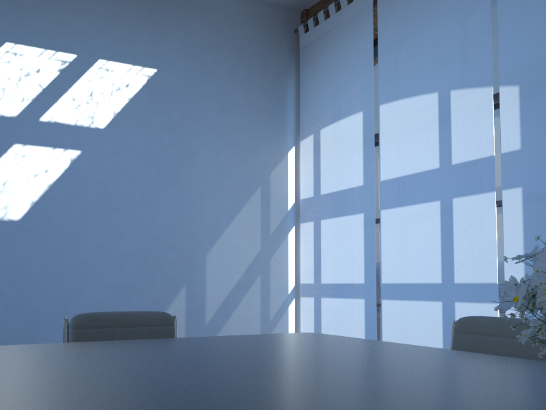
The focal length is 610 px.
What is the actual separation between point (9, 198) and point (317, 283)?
2887mm

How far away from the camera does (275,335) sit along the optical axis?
2876mm

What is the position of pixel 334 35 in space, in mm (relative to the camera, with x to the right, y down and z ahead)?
(592, -1636, 5971)

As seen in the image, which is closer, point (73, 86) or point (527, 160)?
point (527, 160)

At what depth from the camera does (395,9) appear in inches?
205

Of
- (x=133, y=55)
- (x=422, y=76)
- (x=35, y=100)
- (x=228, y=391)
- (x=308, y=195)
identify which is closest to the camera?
(x=228, y=391)

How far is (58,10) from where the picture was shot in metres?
5.41

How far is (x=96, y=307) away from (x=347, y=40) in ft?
11.0

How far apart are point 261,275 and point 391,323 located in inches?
63.3

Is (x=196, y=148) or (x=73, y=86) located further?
(x=196, y=148)

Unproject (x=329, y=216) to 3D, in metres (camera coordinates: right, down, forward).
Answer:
(0.54, 0.11, 5.83)

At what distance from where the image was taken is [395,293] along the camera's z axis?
16.2 ft

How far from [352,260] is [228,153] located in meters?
1.65

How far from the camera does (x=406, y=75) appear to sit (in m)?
5.02

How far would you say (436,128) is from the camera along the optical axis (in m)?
4.67

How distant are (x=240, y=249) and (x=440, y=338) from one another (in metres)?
2.28

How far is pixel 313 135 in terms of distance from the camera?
617 centimetres

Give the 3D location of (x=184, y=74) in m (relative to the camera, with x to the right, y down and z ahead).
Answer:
(-0.86, -1.26, 5.93)

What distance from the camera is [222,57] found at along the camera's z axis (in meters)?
6.17

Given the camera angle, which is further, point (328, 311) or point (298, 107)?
point (298, 107)

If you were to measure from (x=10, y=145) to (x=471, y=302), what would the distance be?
3.86 m

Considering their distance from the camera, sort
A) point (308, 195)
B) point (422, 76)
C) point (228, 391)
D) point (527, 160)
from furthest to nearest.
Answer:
point (308, 195)
point (422, 76)
point (527, 160)
point (228, 391)

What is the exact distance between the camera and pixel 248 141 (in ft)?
20.3
